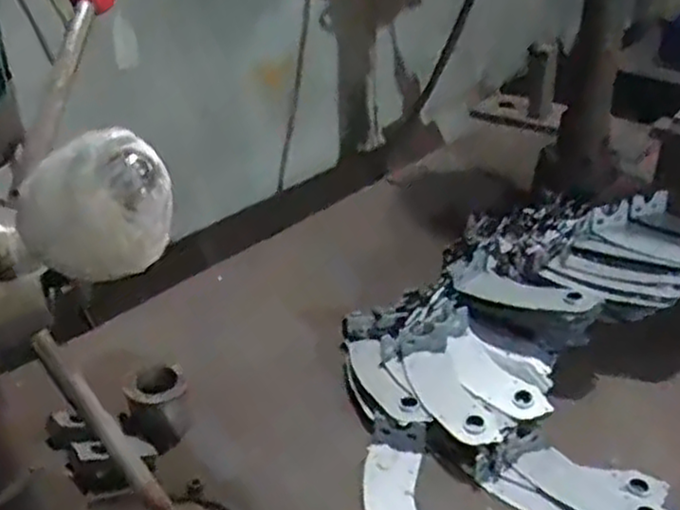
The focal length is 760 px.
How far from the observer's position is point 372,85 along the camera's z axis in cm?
193.2

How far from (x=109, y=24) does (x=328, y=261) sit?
57.9cm

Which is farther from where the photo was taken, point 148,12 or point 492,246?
point 148,12

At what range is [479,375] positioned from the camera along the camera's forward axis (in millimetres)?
926

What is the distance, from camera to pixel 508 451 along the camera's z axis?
2.782 feet

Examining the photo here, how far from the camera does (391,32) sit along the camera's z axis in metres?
1.904

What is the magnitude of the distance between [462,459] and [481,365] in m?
0.134

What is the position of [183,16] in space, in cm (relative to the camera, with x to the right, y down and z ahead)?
(-31.2, -47.6, 151.0)

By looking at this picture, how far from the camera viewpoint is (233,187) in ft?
5.704

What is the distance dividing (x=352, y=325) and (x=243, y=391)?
18.8 centimetres

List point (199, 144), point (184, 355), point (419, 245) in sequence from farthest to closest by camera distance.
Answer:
point (199, 144) → point (419, 245) → point (184, 355)

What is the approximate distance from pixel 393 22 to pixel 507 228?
2.958 ft

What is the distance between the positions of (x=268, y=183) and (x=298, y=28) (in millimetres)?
359

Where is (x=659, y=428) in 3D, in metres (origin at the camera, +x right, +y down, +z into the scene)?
(0.432, 0.234, 1.033)

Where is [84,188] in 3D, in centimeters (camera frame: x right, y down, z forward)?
(-6.6, -1.7, 19.4)

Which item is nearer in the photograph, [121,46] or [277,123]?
[121,46]

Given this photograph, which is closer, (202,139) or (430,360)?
(430,360)

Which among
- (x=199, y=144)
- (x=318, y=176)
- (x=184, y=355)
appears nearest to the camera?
(x=184, y=355)

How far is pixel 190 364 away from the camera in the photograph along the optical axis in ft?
2.993

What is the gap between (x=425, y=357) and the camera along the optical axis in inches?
37.19

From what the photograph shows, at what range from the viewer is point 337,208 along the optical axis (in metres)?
1.343

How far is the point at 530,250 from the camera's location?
104.9 cm

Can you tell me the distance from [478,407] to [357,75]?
1.206 metres
